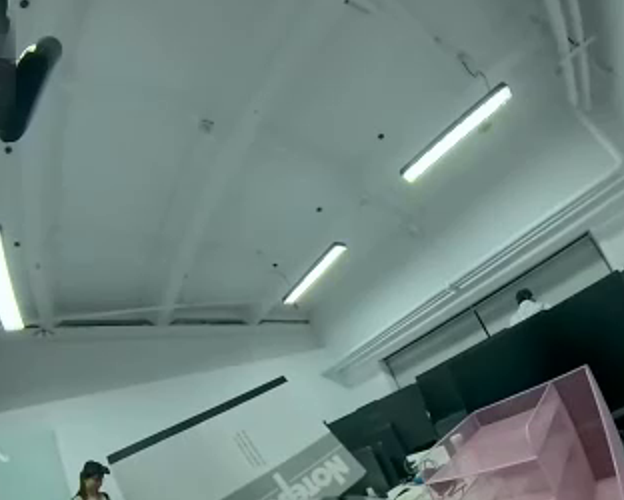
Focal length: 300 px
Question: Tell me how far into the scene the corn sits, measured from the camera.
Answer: I don't see the corn anywhere in the frame.

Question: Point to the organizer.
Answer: (539, 465)

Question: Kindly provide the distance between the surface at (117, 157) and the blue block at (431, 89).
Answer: I can't answer that: there isn't a blue block in the photo.

